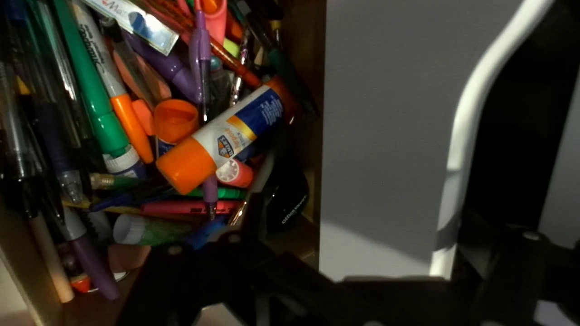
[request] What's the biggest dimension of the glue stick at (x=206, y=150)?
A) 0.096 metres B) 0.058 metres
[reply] A
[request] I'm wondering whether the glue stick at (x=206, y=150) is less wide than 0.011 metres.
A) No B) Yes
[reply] A
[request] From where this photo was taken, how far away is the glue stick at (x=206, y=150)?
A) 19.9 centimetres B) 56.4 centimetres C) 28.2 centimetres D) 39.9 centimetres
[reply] A
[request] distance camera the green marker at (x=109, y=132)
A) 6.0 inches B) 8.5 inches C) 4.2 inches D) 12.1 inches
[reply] B
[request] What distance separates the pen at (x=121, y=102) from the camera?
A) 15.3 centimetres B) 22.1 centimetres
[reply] B
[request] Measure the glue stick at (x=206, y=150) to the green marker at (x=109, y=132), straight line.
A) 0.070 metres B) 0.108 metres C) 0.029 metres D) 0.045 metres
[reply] A
